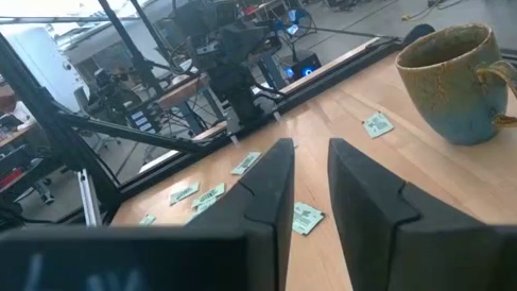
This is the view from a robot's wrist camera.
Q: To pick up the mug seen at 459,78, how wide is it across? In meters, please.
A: 0.101 m or so.
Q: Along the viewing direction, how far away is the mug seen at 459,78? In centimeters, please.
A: Estimated at 33.5 cm.
